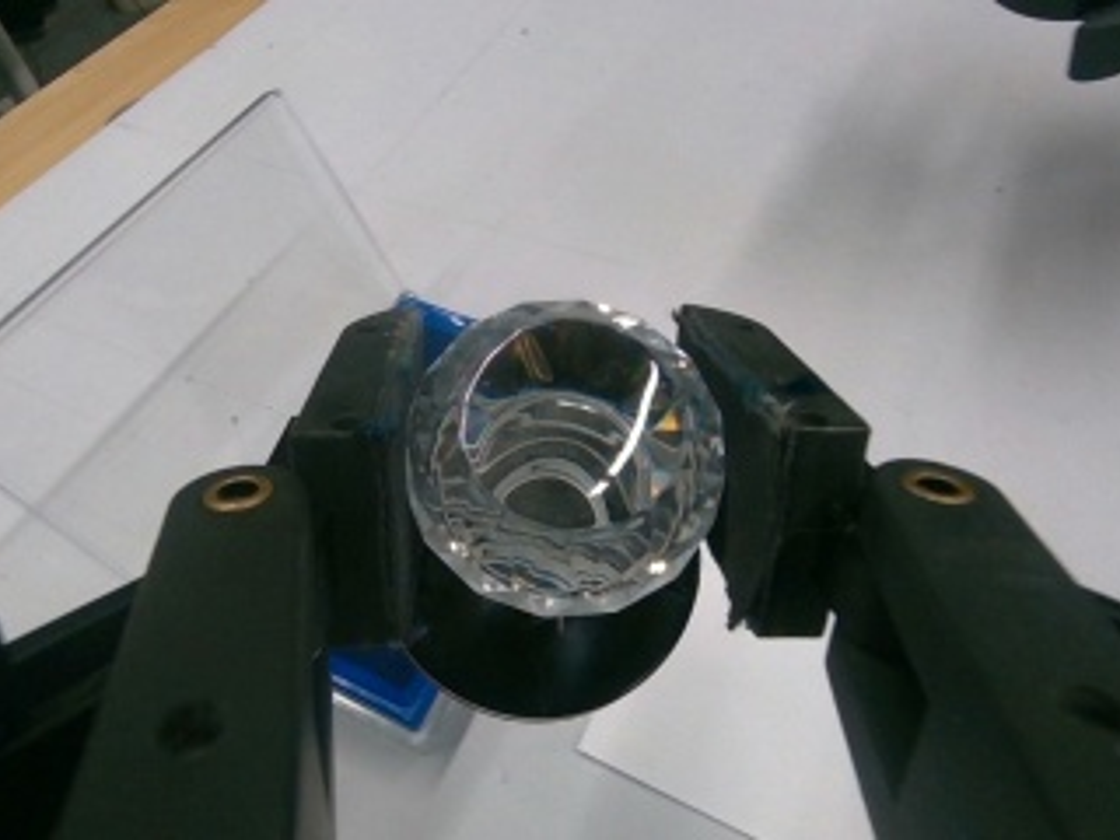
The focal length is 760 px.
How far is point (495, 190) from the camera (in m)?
0.342
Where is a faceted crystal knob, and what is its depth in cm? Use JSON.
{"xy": [565, 421], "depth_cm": 9.7}
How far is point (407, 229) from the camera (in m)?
0.330
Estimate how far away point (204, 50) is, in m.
0.428
